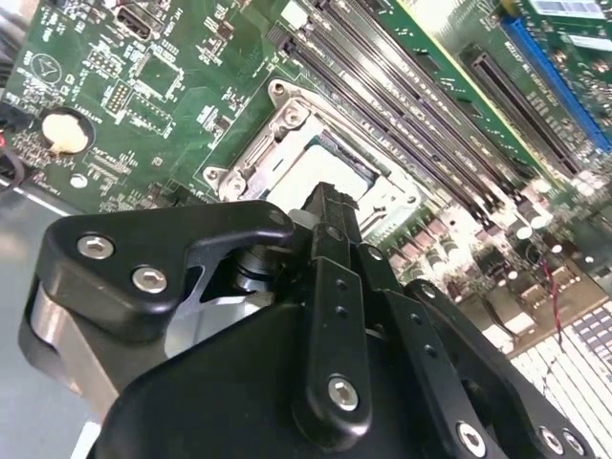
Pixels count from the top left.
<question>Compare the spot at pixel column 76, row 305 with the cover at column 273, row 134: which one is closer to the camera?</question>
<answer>spot at pixel column 76, row 305</answer>
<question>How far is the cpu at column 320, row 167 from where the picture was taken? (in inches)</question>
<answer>7.5</answer>
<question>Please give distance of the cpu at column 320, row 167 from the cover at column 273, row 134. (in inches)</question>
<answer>1.1</answer>
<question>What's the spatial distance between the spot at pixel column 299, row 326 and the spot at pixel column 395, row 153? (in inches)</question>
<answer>5.4</answer>
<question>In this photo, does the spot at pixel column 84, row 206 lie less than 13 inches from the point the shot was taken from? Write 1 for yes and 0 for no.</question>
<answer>1</answer>
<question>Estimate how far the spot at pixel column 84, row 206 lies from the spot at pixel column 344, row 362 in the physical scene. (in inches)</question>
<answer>7.5</answer>
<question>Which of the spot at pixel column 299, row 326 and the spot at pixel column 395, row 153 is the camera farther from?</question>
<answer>spot at pixel column 395, row 153</answer>
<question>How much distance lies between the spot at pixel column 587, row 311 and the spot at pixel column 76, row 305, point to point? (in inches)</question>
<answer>10.1</answer>
